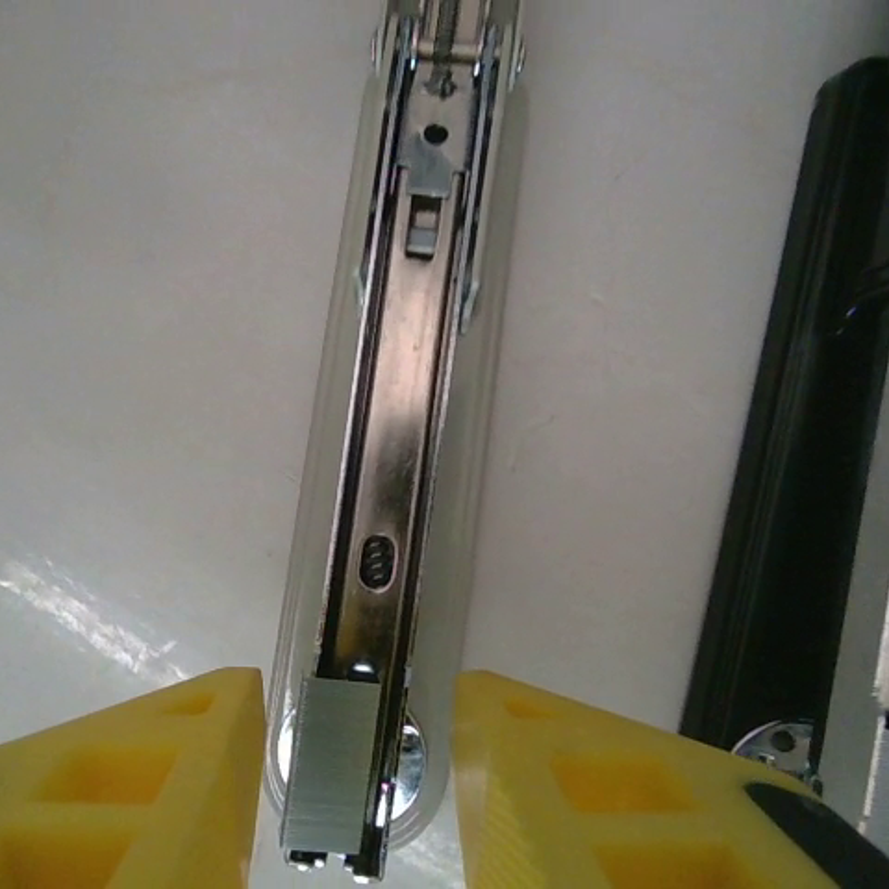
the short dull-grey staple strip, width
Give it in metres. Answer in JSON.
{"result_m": 0.012}

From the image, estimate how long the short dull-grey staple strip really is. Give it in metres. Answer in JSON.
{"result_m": 0.027}

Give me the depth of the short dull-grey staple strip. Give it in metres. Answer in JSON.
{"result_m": 0.112}

